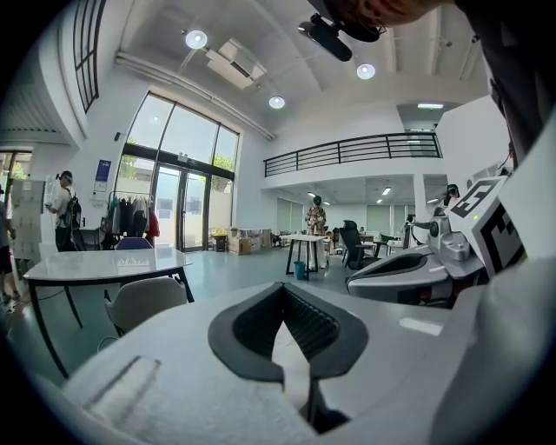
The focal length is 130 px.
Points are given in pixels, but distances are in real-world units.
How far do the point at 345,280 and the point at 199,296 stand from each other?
7.370 ft

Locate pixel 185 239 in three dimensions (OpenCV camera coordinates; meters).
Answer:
(-2.623, 0.561, 3.178)

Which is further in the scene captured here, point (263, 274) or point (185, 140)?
point (185, 140)

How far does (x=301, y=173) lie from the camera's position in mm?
4159

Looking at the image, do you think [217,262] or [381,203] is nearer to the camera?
[217,262]

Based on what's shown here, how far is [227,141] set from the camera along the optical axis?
415.2cm

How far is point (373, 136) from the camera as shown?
2.86 m

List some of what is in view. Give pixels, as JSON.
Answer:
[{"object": "white table", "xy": [96, 263]}, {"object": "pale chair", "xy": [143, 300]}, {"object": "glass doors", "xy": [175, 222]}]

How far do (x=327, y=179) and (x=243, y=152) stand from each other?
308.7 centimetres

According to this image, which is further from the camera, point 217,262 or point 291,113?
point 291,113

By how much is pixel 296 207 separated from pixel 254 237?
393.6cm

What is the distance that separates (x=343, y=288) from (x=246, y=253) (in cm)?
283.7

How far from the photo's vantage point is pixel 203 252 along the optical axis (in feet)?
11.38

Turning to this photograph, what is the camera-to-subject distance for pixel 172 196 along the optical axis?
9.448 ft

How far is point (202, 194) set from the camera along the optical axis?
357.5 centimetres

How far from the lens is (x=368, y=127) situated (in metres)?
2.98

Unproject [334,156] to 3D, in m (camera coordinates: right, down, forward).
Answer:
(1.662, -1.948, 3.648)

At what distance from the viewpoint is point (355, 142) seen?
3.25 meters
